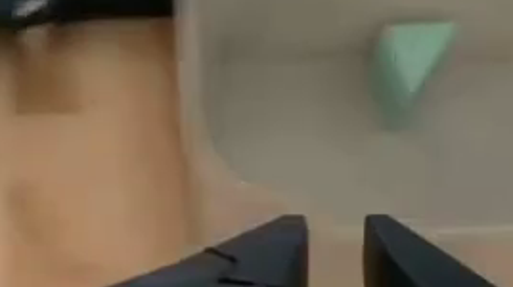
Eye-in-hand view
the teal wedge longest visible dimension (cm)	4.4
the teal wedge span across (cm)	3.1
